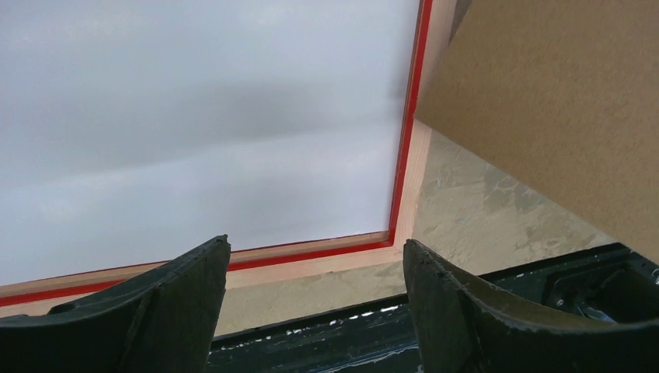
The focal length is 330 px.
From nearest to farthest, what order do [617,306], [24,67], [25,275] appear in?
[24,67] → [25,275] → [617,306]

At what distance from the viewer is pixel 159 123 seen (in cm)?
18.1

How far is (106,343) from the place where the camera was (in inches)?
2.55

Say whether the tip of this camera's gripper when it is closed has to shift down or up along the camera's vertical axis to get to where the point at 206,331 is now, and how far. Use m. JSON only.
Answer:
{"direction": "down", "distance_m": 0.026}

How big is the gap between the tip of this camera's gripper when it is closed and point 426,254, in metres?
0.05

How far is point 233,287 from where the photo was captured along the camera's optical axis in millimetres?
228

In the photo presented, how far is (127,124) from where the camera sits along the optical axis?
17.7cm

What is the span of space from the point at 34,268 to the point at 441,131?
0.26m

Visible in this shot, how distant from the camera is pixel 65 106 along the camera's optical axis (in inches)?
6.50

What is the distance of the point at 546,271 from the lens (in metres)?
0.37

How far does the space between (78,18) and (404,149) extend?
0.19 meters

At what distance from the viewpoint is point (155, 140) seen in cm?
18.5

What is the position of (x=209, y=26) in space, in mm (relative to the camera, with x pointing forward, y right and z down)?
(169, -64, -83)

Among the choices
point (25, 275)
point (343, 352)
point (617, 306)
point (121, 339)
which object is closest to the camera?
point (121, 339)

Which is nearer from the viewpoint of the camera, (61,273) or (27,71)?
(27,71)

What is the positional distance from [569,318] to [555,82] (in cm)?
13.2

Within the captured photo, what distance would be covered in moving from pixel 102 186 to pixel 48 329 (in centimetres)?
16.2

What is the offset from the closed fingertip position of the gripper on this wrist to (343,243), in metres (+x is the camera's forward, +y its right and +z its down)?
(0.101, 0.014, 0.016)

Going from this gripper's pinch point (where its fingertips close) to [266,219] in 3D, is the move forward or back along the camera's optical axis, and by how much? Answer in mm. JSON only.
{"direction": "forward", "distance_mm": 80}

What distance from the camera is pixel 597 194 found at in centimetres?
15.2

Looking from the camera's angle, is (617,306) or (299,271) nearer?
(299,271)

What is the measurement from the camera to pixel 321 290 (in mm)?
277

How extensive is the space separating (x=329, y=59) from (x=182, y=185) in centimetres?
11.6

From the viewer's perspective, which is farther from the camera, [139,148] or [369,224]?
[369,224]

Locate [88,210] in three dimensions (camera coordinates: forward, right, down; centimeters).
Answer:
(19.0, -14.1, 1.2)

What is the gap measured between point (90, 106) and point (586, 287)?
1.705 ft

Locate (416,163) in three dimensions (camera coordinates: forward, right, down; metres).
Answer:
(0.229, 0.056, -0.018)
